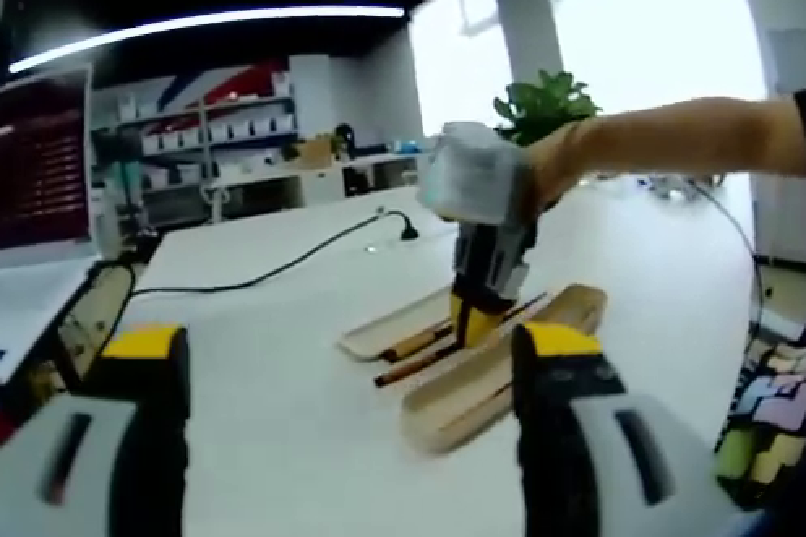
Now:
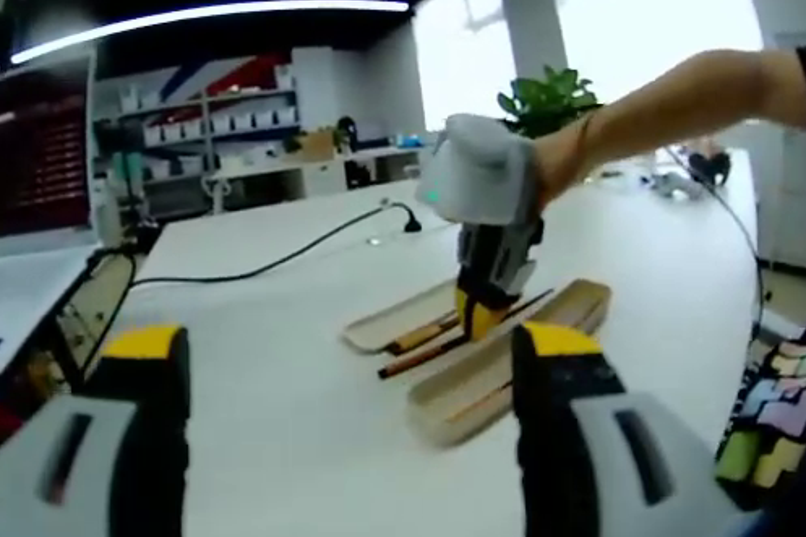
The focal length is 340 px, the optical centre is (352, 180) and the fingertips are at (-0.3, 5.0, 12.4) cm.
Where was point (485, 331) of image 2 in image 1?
[481, 337]
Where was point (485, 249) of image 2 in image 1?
[481, 254]
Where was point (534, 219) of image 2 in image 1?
[526, 221]
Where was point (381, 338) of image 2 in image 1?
[378, 345]
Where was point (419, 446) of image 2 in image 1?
[414, 453]
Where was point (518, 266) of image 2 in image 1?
[511, 271]
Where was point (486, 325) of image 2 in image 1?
[481, 330]
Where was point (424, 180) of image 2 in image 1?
[422, 186]
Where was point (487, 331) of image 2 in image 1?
[483, 336]
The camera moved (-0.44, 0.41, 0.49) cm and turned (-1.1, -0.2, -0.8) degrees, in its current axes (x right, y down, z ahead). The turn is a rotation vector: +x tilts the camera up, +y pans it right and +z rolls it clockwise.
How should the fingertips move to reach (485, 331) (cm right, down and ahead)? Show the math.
Match in image 1: (481, 337)
Lens distortion: too large to triangulate
Depth ≈ 27.0 cm
Right of the camera ≈ 12.1 cm
Down from the camera ≈ 13.8 cm
Offset = (right, down, depth) − fingertips = (12.1, 13.8, 27.0) − (-0.3, 5.0, 12.4) = (12.4, 8.8, 14.6) cm
Would the fingertips close on that exact spot? no
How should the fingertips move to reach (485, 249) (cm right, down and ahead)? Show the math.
Match in image 1: (481, 254)
Lens distortion: small
Without the rotation = (481, 254) rotated by (1.1, 0.2, 0.8) degrees = (481, 249)
Disparity in x = 481 − 485 = -4 px, too small to triangulate
Depth ≈ 27.2 cm
Right of the camera ≈ 11.4 cm
Down from the camera ≈ 5.9 cm
Offset = (right, down, depth) − fingertips = (11.4, 5.9, 27.2) − (-0.3, 5.0, 12.4) = (11.7, 0.9, 14.8) cm
Would the fingertips close on that exact spot? no
